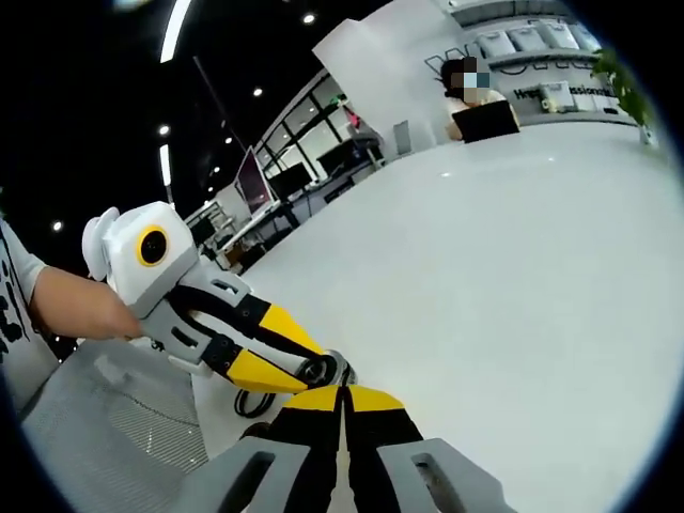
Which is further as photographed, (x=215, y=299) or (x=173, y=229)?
(x=215, y=299)

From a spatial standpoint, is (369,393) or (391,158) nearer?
(369,393)

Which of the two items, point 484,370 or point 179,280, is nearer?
point 484,370

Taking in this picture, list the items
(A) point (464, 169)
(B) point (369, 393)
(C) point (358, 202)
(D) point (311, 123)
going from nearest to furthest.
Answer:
(B) point (369, 393) → (A) point (464, 169) → (C) point (358, 202) → (D) point (311, 123)

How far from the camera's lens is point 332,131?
296.9 centimetres

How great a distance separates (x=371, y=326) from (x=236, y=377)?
109mm

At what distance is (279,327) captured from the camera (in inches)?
5.65

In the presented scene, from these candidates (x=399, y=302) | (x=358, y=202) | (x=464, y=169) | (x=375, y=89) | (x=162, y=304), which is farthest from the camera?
(x=375, y=89)

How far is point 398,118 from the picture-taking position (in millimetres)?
1827

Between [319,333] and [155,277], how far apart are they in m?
0.148

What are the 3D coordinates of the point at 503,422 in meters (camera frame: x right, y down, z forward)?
(0.074, 0.070, 0.067)

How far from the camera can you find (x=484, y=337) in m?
0.112

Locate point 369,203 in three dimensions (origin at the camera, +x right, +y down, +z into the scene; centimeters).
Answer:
(6.1, -16.5, 53.0)

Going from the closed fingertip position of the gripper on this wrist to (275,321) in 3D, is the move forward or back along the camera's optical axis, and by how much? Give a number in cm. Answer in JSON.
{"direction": "forward", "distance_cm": 2.0}

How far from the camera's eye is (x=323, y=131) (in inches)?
120.31

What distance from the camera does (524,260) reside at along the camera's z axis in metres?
0.137

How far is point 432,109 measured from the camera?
1.620 meters

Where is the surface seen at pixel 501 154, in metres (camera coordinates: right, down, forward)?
(0.362, -0.270, 0.373)

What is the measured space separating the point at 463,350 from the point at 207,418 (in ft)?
0.794

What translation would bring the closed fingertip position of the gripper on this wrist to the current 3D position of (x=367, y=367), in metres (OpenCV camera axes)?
(0.011, 0.003, 0.018)

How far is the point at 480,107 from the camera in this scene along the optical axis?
0.516 meters

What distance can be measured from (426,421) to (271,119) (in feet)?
12.850

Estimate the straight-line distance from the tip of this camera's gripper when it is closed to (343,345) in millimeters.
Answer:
48

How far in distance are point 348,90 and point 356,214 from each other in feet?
7.389

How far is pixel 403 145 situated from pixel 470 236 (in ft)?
6.816

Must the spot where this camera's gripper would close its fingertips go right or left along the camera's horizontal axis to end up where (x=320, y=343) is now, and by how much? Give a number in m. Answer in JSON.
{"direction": "left", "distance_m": 0.025}

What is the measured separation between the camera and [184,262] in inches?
4.49
